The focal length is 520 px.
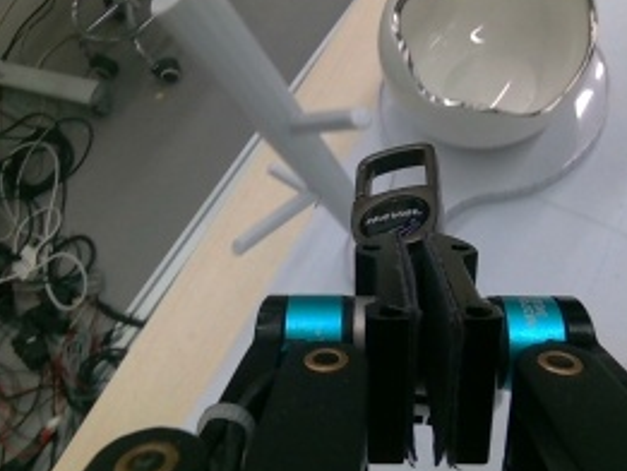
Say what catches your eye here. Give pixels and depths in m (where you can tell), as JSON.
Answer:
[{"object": "dark metal clasp", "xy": [397, 200]}, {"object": "glossy white bowl", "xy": [493, 56], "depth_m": 0.382}, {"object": "matt white plastic stand", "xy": [248, 82], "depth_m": 0.175}]

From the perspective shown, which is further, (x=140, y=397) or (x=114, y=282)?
(x=114, y=282)

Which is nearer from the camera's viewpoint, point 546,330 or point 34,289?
point 546,330

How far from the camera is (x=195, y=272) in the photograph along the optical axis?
0.447 meters

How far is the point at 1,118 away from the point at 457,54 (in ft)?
5.077

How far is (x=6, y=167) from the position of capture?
1452 mm

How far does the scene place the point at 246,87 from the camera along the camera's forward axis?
176 millimetres

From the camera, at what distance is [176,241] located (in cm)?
122.2

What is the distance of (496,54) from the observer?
380 millimetres

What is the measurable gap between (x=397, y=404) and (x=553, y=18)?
1.106ft

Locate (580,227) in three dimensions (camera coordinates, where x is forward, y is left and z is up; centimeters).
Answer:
(33.5, -17.9, 0.6)

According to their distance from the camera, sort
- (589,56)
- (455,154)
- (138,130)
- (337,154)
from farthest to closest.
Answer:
(138,130)
(337,154)
(455,154)
(589,56)

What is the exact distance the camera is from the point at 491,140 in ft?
1.045

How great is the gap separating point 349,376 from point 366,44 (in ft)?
1.434

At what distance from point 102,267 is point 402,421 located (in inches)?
50.75

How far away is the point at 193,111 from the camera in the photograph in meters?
1.346

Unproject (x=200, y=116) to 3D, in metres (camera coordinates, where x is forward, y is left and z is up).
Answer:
(1.332, 0.276, 0.294)

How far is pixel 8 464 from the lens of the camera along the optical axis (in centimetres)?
113.1
